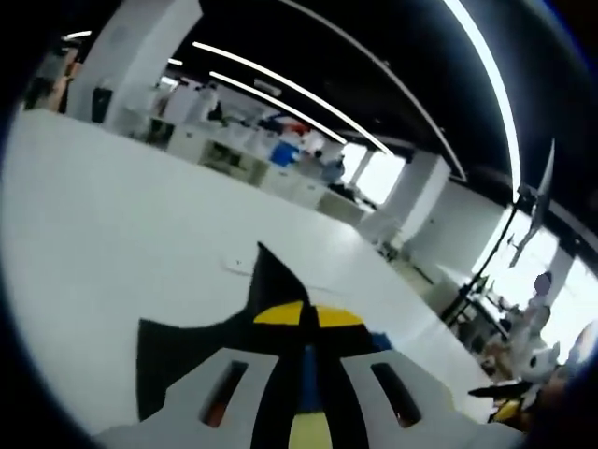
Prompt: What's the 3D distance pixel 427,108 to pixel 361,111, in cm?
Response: about 195.6 cm

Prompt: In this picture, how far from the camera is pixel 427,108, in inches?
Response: about 96.2 in

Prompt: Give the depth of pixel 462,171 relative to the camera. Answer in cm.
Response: about 341.7 cm

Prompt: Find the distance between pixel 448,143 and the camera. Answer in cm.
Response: about 290.3 cm

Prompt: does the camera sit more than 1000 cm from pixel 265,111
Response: no

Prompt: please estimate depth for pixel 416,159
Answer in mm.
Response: about 4027 mm

